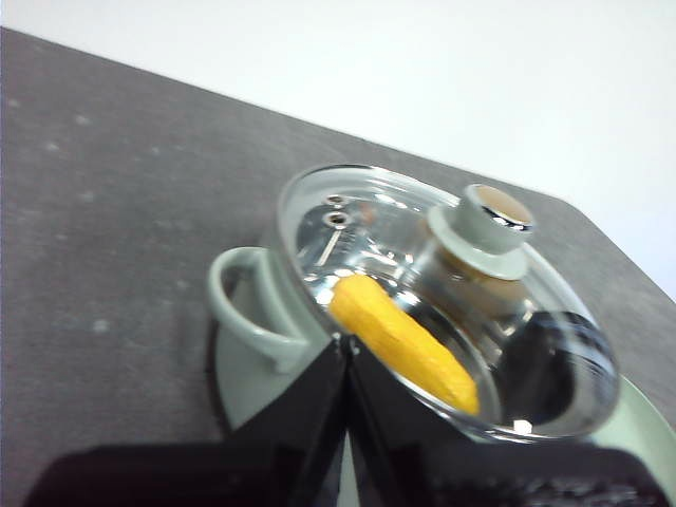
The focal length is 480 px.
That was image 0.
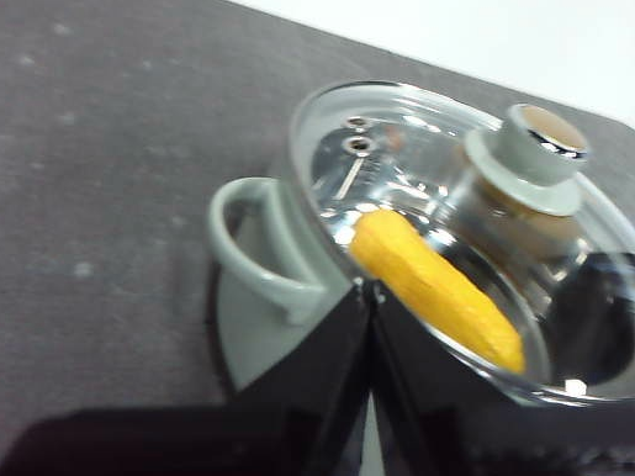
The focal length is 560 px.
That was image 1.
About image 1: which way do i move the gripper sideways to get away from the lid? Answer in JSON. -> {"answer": "left"}
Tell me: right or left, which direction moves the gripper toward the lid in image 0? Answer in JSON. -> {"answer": "right"}
